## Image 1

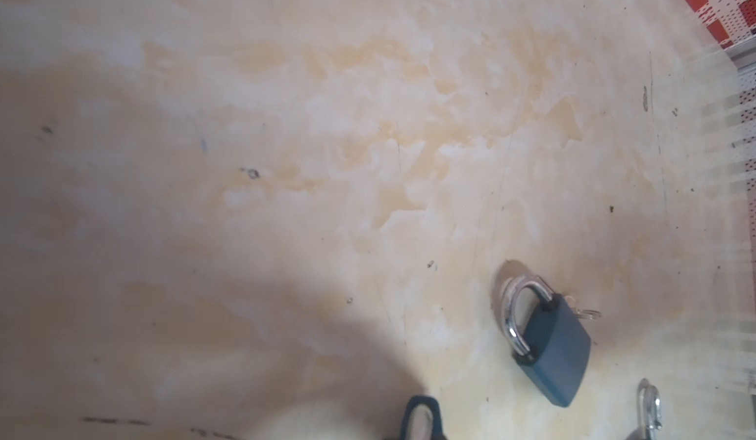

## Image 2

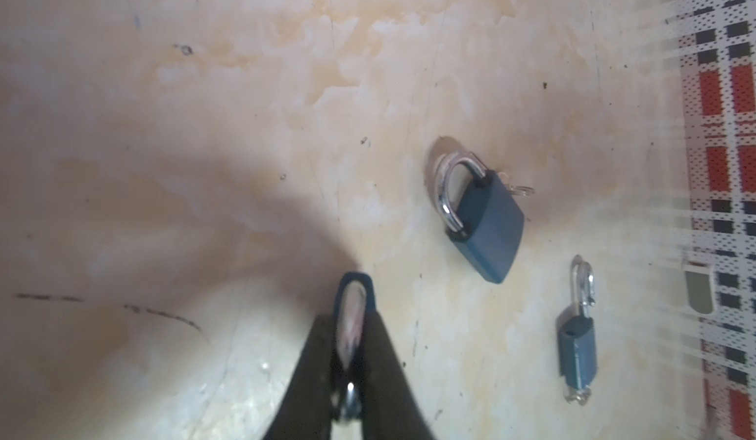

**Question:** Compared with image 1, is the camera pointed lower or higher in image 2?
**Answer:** lower

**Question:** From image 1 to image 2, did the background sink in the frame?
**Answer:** no

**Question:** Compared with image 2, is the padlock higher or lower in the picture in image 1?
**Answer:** lower

